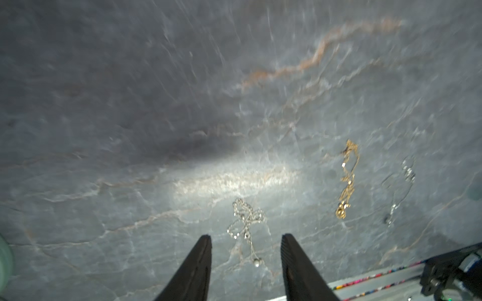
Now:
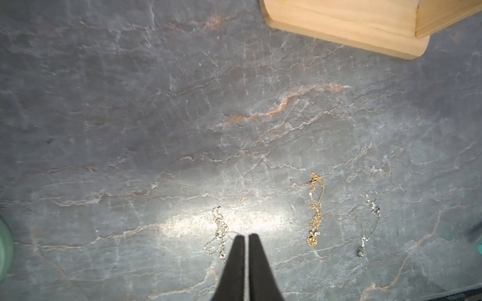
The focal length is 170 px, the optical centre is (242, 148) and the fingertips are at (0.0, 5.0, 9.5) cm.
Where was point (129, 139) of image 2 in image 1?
[120, 113]
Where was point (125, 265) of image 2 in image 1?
[143, 255]
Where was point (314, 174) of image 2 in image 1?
[349, 142]
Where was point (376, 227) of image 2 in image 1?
[407, 193]
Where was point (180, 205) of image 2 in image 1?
[196, 189]
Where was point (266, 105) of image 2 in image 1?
[297, 55]
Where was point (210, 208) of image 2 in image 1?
[231, 190]
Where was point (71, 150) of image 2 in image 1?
[45, 133]
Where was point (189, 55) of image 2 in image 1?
out of view
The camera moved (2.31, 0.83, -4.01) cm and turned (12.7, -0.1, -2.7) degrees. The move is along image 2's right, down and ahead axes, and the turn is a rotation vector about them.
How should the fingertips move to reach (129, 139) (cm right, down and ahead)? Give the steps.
Match in image 1: (120, 113)
Lens distortion: small
Without the rotation = (120, 113) rotated by (-12.7, 0.1, 2.7) degrees = (124, 146)
Shift in y = 146 - 139 = 7 px, too small to triangulate
Depth by eye ≈ 17.1 cm
Right of the camera ≈ -11.5 cm
Down from the camera ≈ -0.8 cm
Offset = (right, down, depth) - fingertips = (-11.5, -0.8, 17.1) - (0.0, 5.0, 9.5) = (-11.5, -5.8, 7.6) cm
Would closing now pinch that exact spot? no
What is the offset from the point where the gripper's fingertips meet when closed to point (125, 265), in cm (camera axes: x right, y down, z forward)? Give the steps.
Match in image 1: (143, 255)
Lens distortion: small
Without the rotation = (143, 255) rotated by (-12.7, 0.1, 2.7) degrees = (118, 311)
Shift in y = 311 - 265 = 46 px
Pixels from centre = 311 - 148 = 163 px
Depth = (focal length × move down - pixels from centre × move ahead) / shift = (170 × 0.83 - 163 × (-4.01)) / 46 = (141.1 - (-653.63)) / 46 = 794.73 / 46 = 17.3 cm
Right of the camera ≈ -12.1 cm
Down from the camera ≈ 11.2 cm
Offset = (right, down, depth) - fingertips = (-12.1, 11.2, 17.3) - (0.0, 5.0, 9.5) = (-12.1, 6.2, 7.8) cm
Would closing now pinch that exact spot? no
